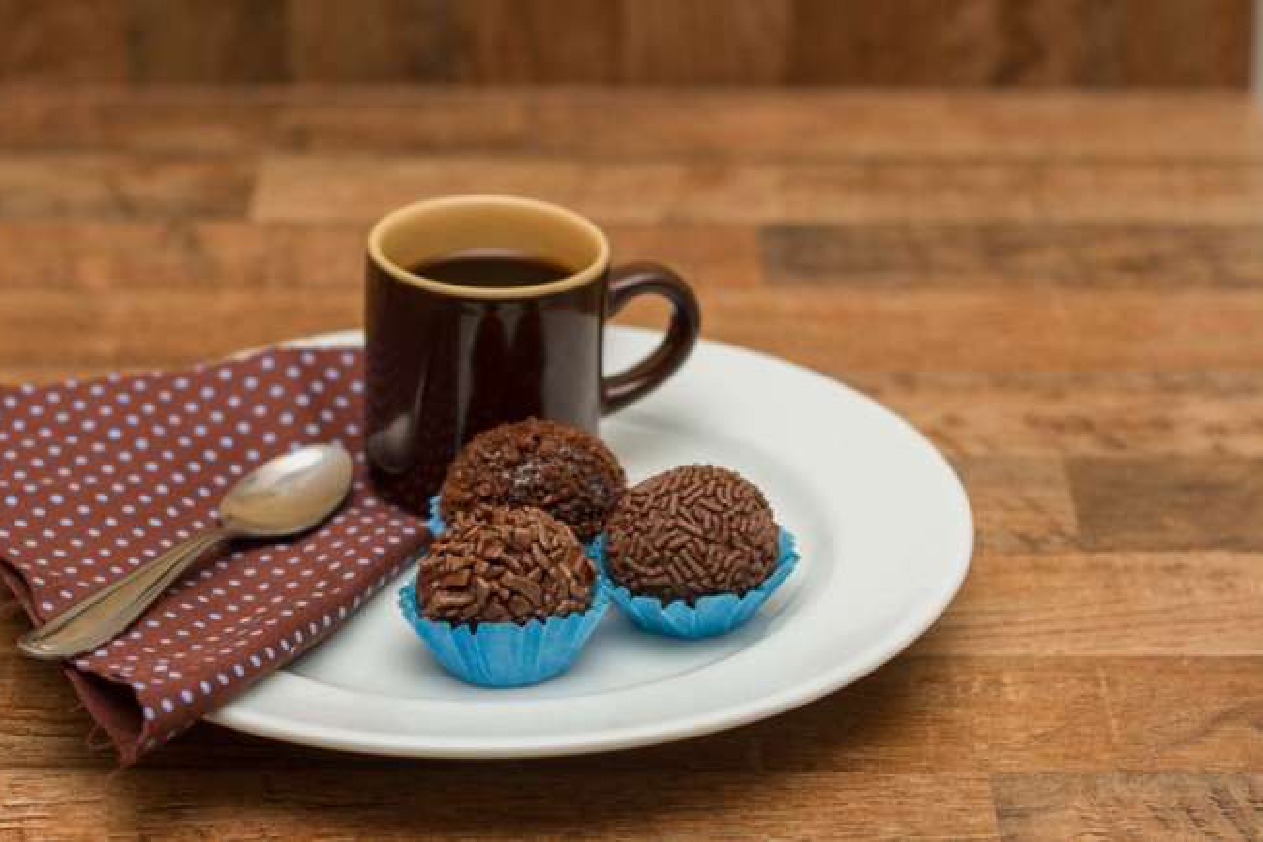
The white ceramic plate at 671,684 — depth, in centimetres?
74.6 centimetres or so.
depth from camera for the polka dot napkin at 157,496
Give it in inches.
32.5 inches from the camera.
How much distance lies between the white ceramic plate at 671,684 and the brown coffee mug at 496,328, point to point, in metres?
I get 0.106 metres.
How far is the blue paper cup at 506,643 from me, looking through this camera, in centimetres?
That's 74.2 centimetres.
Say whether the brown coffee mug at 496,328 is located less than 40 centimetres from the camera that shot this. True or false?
false
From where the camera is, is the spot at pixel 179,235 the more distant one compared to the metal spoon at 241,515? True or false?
true
